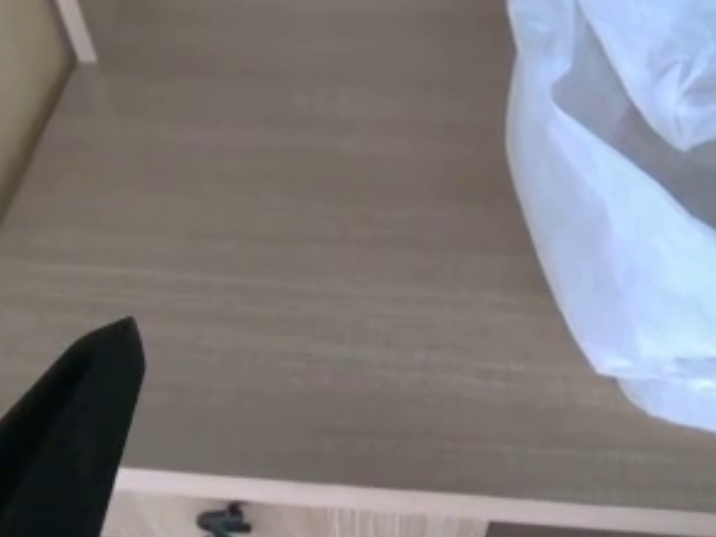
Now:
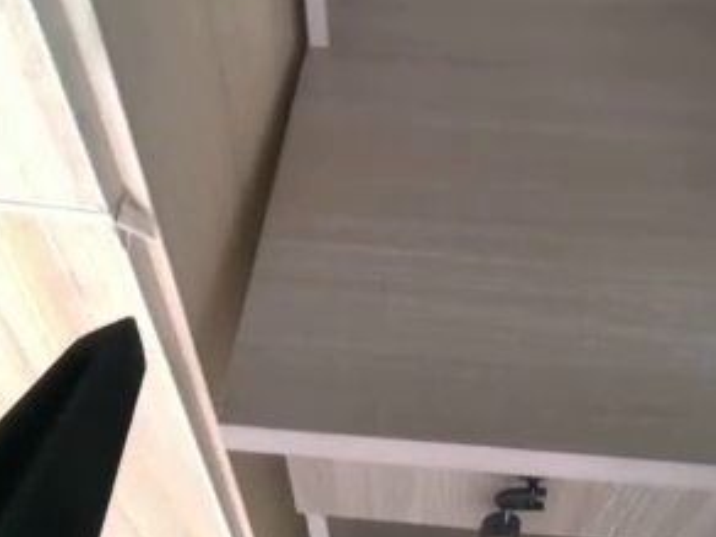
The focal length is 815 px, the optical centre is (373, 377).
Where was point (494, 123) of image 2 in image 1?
[247, 138]
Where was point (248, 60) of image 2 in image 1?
out of view
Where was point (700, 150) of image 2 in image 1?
[451, 162]
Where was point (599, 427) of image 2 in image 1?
[278, 450]
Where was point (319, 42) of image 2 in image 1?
[87, 58]
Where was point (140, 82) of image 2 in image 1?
out of view
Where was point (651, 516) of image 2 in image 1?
out of view
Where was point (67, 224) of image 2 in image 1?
out of view
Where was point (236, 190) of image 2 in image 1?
out of view
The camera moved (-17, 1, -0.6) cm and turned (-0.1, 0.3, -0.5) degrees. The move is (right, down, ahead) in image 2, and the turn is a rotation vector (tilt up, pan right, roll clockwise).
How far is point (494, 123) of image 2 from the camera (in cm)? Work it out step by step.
Match in image 1: (247, 138)
Lens distortion: small
Corrected for the turn = (247, 138) rotated by (0.1, -0.3, 0.5) degrees = (245, 135)
Disparity in x = 245 - 494 = -249 px
Pixels from centre = 245 - 373 = -128 px
Depth = (focal length * move right - pixels from centre * move ahead) / disparity = (815 * (-17) - (-128) * (-0.6)) / (-249) = (-13855 - 76.8) / (-249) = -13931.8 / (-249) = 56.0 cm
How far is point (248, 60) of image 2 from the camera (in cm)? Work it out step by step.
Match in image 1: out of view, so can't triangulate
Depth by eye ~ 49.0 cm
